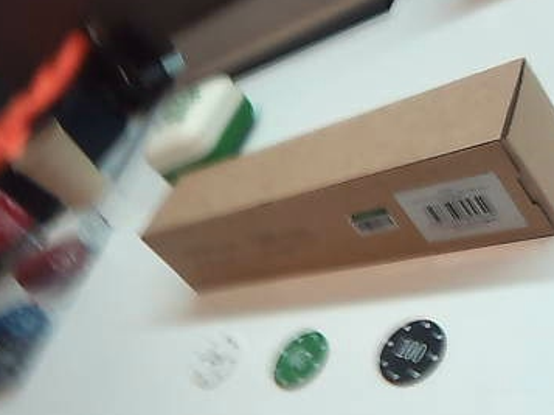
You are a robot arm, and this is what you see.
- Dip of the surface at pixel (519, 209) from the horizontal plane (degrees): 88
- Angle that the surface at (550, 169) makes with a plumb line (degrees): 1
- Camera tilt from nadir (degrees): 63
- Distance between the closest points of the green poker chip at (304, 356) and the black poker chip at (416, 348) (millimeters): 40
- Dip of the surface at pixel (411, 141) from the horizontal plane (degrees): 0
